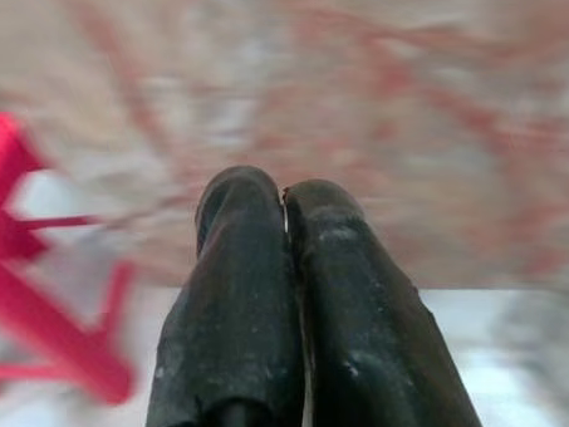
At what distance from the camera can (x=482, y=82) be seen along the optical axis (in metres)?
0.39

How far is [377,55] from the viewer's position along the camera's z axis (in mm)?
379

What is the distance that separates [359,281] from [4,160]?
79.4cm

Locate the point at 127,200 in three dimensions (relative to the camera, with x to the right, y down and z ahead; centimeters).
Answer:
(-17.7, -1.5, 56.4)

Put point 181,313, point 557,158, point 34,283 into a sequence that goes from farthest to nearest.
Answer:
1. point 34,283
2. point 557,158
3. point 181,313

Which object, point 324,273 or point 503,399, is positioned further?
point 503,399

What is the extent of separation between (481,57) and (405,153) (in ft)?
0.36

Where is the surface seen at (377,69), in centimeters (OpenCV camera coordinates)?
(7.1, -11.0, 38.9)

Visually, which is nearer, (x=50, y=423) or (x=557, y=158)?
(x=557, y=158)

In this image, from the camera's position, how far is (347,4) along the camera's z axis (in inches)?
13.77

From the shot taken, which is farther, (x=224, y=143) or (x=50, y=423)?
(x=50, y=423)

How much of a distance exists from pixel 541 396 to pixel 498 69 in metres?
0.63

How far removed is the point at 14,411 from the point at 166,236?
1.957 feet

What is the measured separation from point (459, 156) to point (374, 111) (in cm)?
8.9

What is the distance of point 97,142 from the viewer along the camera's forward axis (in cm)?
49.4

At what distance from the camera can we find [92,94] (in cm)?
44.5

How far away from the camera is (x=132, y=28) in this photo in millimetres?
385

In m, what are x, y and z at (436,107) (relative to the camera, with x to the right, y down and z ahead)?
(0.122, -0.085, 0.410)

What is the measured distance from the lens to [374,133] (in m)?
0.44

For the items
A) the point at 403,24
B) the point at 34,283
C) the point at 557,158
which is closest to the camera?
the point at 403,24

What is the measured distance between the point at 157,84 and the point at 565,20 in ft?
1.01

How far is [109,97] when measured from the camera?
44.4 centimetres

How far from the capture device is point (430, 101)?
40.6 centimetres
